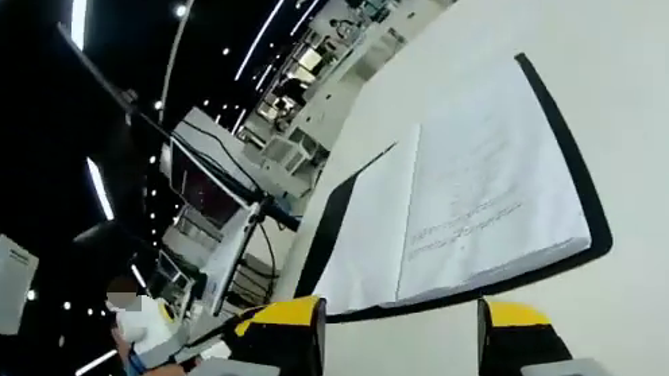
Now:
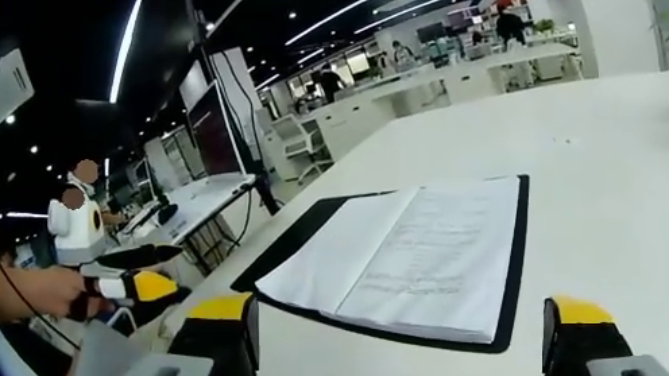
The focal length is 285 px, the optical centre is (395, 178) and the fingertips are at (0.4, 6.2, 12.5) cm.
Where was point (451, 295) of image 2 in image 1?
[515, 213]
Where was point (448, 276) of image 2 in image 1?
[500, 194]
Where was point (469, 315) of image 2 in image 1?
[550, 225]
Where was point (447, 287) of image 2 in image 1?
[505, 207]
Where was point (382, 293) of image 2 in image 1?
[437, 250]
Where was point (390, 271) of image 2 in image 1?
[433, 221]
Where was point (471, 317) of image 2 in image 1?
[553, 226]
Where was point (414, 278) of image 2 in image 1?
[464, 215]
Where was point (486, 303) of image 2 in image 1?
[561, 202]
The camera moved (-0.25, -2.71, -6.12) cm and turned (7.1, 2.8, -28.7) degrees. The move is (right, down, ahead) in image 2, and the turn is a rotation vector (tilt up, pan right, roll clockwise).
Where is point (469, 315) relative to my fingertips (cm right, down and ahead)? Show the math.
In image 1: (550, 225)
Lens distortion: too large to triangulate
Depth by eye ≈ 23.6 cm
Right of the camera ≈ 6.9 cm
Down from the camera ≈ 12.7 cm
Offset = (right, down, depth) − fingertips = (6.9, 12.7, 23.6) − (0.4, 6.2, 12.5) = (6.5, 6.5, 11.1) cm
Between the fingers? no
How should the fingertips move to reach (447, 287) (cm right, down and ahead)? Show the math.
In image 1: (505, 207)
Lens distortion: too large to triangulate
Depth by eye ≈ 28.3 cm
Right of the camera ≈ 5.5 cm
Down from the camera ≈ 11.5 cm
Offset = (right, down, depth) − fingertips = (5.5, 11.5, 28.3) − (0.4, 6.2, 12.5) = (5.1, 5.3, 15.8) cm
Between the fingers? no
